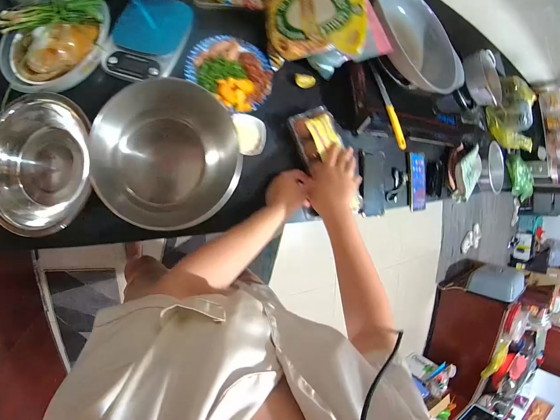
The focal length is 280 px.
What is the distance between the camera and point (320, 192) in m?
0.481

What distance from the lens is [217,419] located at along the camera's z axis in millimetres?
154

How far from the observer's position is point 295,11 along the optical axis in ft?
1.436

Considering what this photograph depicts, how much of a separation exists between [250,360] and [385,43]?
0.525 m

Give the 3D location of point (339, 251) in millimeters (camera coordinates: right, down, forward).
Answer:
(98, 66, 443)

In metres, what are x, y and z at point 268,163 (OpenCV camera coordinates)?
(-0.021, -0.090, 0.544)

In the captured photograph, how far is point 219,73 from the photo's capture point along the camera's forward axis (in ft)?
1.565

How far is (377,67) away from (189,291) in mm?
591

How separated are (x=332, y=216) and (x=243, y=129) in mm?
231

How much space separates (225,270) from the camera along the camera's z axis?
0.424m

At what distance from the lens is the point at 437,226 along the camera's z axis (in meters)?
2.085

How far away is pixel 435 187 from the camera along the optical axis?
0.786 meters

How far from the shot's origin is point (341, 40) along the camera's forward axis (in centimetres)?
43.1

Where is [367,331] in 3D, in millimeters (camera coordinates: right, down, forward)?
(143, 185, 390)

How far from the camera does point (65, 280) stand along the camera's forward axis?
1021 mm

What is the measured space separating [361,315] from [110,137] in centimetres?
48.9
